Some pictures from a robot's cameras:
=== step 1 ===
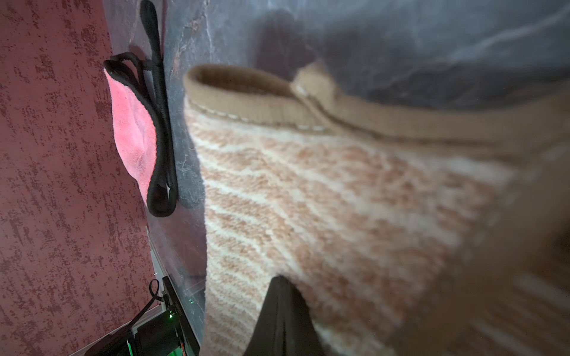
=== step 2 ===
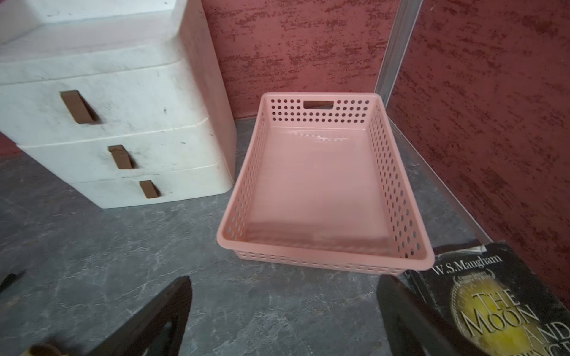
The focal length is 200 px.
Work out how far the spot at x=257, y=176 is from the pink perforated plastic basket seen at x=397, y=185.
~9.8 inches.
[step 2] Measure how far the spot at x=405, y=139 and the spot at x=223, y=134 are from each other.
~18.5 inches.
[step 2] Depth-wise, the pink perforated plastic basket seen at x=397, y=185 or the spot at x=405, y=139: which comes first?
The pink perforated plastic basket seen at x=397, y=185.
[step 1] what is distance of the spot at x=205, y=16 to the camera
~4.5 inches.
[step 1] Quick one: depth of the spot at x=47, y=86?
~16.4 inches.
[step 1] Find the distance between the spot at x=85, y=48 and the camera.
~17.3 inches.
